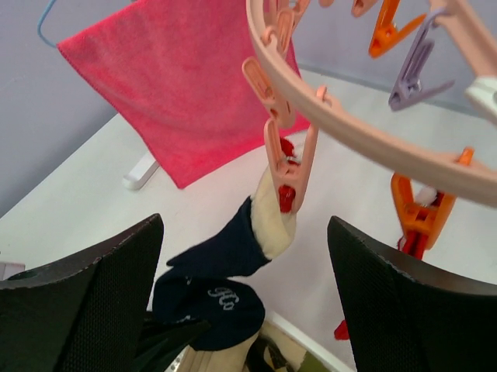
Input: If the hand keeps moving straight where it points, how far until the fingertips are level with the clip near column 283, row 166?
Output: Approx. 5.4 centimeters.
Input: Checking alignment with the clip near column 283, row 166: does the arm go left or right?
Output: Pretty sure it's right.
